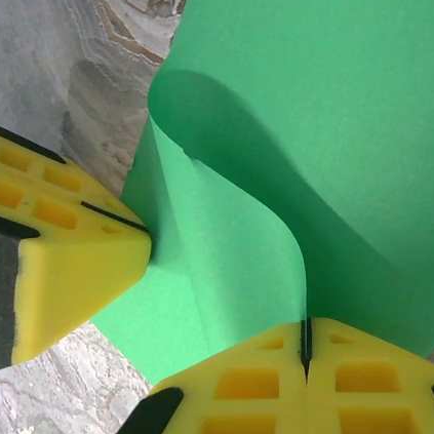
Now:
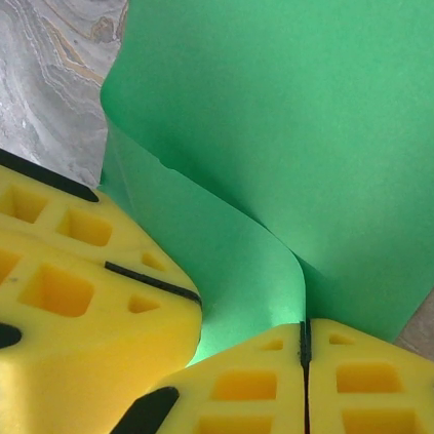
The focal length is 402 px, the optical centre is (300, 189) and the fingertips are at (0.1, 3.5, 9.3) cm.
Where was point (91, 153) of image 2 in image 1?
[132, 132]
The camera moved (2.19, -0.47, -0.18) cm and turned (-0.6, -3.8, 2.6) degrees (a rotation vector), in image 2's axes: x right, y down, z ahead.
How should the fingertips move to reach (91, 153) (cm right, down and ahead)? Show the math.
Same point in image 1: (132, 132)
Lens distortion: small
Without the rotation = (132, 132) rotated by (0.6, 3.8, -2.6) degrees = (160, 136)
Shift in x = 160 − 91 = 69 px
Pixels from centre = 160 − 300 = -140 px
Depth = (focal length × move right − pixels from centre × move ahead) / shift = (402 × 2.19 − (-140) × (-0.18)) / 69 = (880.38 − 25.2) / 69 = 855.18 / 69 = 12.4 cm
Right of the camera = (x − centre x) × depth / focal length = (91 − 300) × 12.4 / 402 = -6.4 cm
Down from the camera = (y − centre y) × depth / focal length = (153 − 189) × 12.4 / 402 = -1.1 cm
Offset = (right, down, depth) − fingertips = (-6.4, -1.1, 12.4) − (0.1, 3.5, 9.3) = (-6.5, -4.6, 3.1) cm
Between the fingers? no
